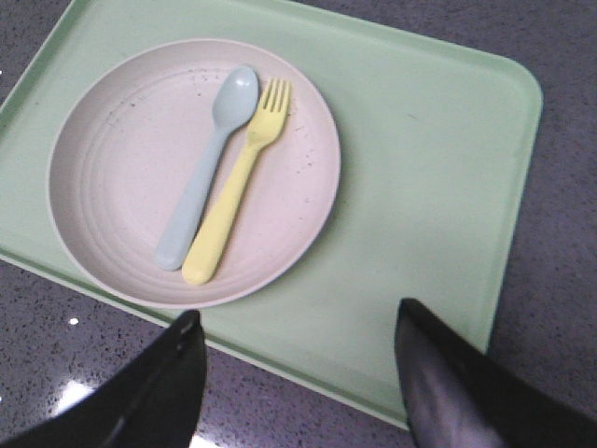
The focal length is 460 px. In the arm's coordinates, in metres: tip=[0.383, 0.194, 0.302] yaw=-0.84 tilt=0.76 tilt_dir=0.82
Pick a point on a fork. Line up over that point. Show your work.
Fork: at (266, 125)
Spot straight below the gripper: (334, 376)
Error right in the image ≈ -0.040 m
Error up in the image ≈ 0.171 m
Image right, in the arm's axes = (cos(yaw), sin(yaw)) = (cos(-0.84), sin(-0.84)) = (0.667, -0.745)
Image up, in the arm's axes = (-sin(yaw), cos(yaw)) = (0.745, 0.667)
Move = error right × image right + error up × image up = -0.040 × (0.667, -0.745) + 0.171 × (0.745, 0.667) = (0.101, 0.144) m
New position = tip + move = (0.383, 0.194) + (0.101, 0.144) = (0.484, 0.338) m
Distance to move = √(0.101² + 0.144²) = 0.176 m
Already lined up (within 0.02 m)? 0.176 ≥ 0.02, so no
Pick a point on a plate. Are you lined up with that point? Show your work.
Plate: at (131, 140)
Spot straight below the gripper: (334, 376)
Error right in the image ≈ -0.139 m
Error up in the image ≈ 0.167 m
Image right, in the arm's axes = (cos(yaw), sin(yaw)) = (cos(-0.84), sin(-0.84)) = (0.667, -0.745)
Image up, in the arm's axes = (-sin(yaw), cos(yaw)) = (0.745, 0.667)
Move = error right × image right + error up × image up = -0.139 × (0.667, -0.745) + 0.167 × (0.745, 0.667) = (0.032, 0.215) m
New position = tip + move = (0.383, 0.194) + (0.032, 0.215) = (0.415, 0.409) m
Distance to move = √(0.032² + 0.215²) = 0.217 m
Lined up (within 0.02 m)? 0.217 ≥ 0.02, so no
